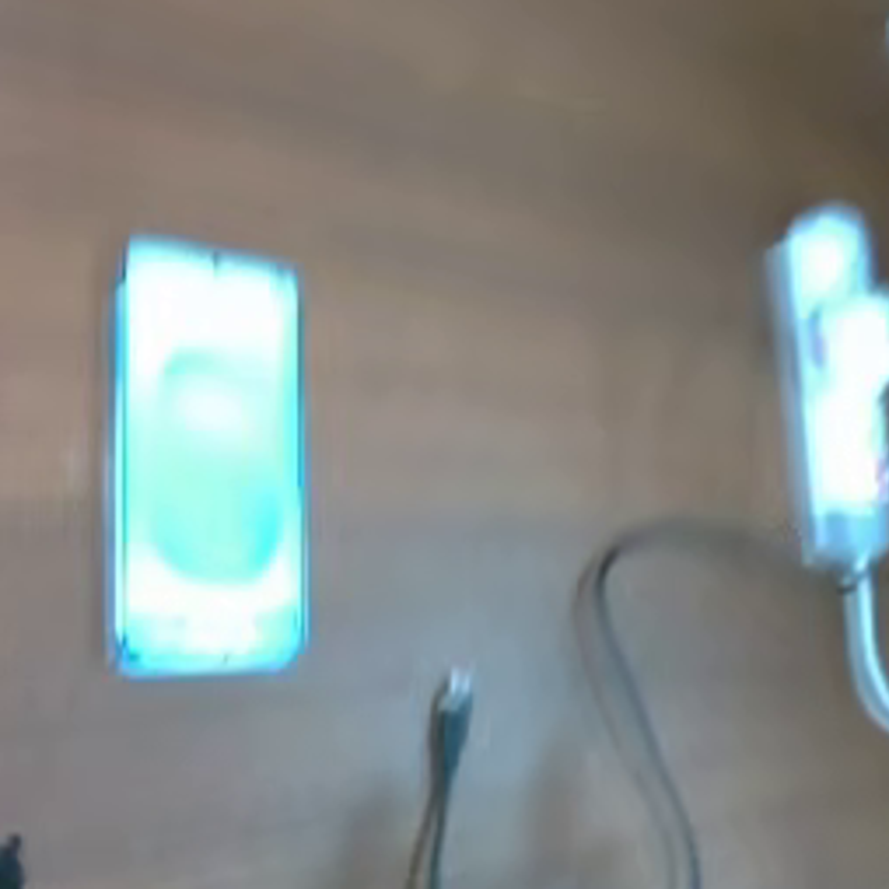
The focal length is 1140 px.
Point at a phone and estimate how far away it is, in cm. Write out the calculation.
Location: (208, 393)
Edges: (206, 250), (206, 673)
Apparent span = 673 − 250 = 423 px
Real span ≈ 15.4 cm
Depth = focal length × real span / apparent span = 1140 × 15.4 / 423 = 41.5 cm
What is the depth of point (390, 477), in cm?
46.7
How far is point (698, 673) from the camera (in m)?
0.580
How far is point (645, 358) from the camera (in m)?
0.585
